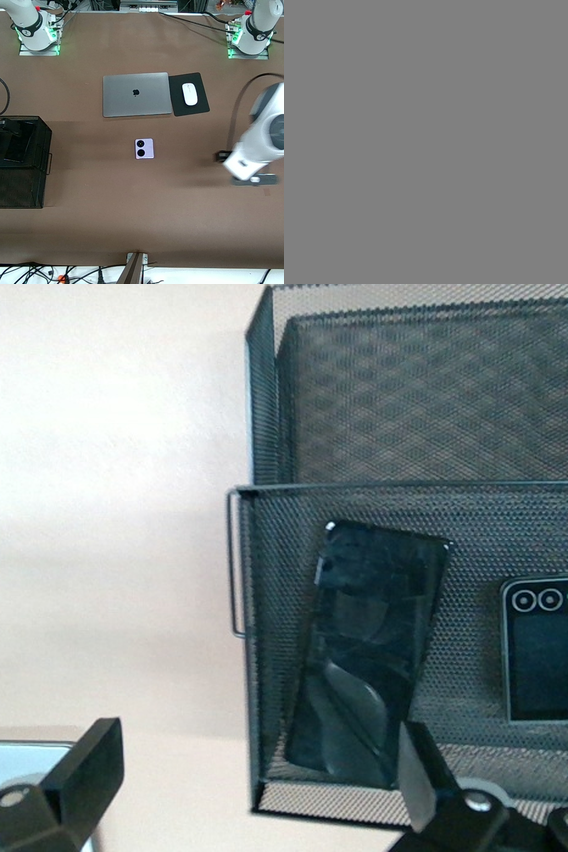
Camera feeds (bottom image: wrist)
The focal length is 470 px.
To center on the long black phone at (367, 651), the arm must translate right.
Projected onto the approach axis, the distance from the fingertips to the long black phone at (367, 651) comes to 11.5 centimetres.
